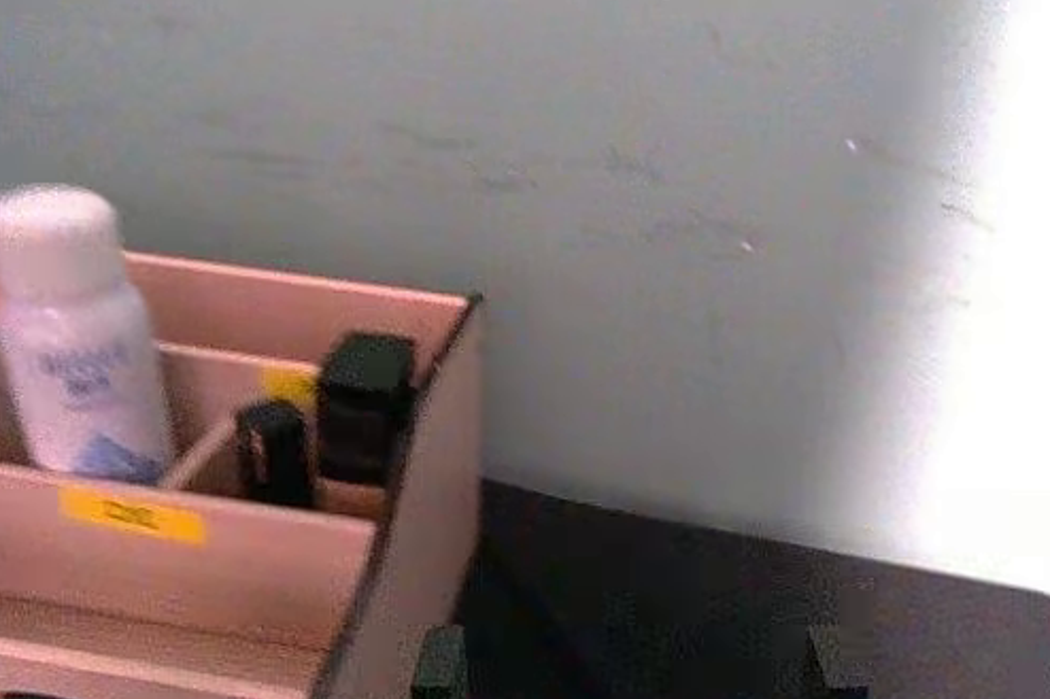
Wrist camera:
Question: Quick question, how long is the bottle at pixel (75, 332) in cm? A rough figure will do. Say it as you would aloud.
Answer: Ten centimetres.

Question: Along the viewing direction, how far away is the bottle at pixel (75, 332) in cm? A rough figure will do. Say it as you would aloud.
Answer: Twenty-six centimetres.

